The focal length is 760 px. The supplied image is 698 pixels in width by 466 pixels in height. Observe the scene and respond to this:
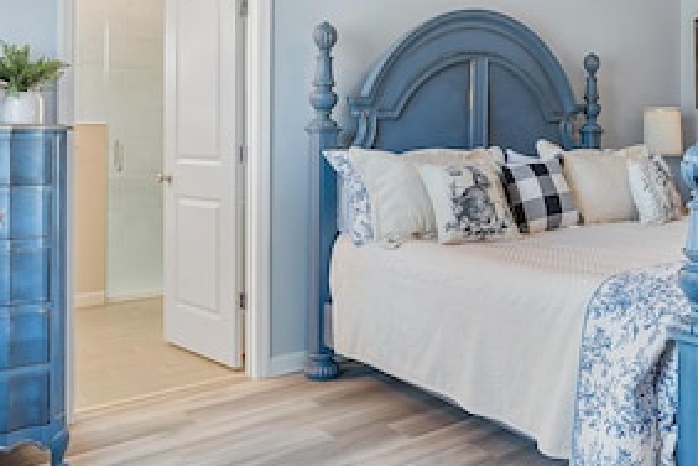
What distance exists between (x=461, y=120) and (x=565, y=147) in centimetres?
85

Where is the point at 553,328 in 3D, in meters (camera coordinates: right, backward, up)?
(0.67, -2.43, -0.31)

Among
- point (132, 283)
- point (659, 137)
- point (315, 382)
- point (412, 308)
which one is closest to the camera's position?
point (412, 308)

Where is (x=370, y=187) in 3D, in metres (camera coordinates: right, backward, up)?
(0.11, -3.58, 0.22)

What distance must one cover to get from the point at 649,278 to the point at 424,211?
1.33 metres

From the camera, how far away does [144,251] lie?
20.1ft

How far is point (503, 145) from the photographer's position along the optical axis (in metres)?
4.47

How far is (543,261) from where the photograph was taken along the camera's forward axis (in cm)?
283

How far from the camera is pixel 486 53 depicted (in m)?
4.34

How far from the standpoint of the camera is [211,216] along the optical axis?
422 cm

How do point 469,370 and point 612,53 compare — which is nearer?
point 469,370

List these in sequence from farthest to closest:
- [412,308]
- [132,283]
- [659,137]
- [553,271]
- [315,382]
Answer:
[132,283], [659,137], [315,382], [412,308], [553,271]

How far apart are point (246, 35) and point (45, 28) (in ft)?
2.94

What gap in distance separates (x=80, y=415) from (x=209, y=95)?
161cm

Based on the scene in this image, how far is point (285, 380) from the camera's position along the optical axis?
158 inches

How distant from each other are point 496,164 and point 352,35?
3.47 ft

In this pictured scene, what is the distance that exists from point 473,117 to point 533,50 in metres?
0.68

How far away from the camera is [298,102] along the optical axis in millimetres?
3990

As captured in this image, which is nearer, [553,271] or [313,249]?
[553,271]

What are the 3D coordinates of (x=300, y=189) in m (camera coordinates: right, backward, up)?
(-0.22, -4.04, 0.23)

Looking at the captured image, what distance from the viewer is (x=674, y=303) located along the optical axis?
2.05 metres

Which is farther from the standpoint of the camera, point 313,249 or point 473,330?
point 313,249

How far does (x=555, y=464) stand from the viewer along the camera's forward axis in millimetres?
2811
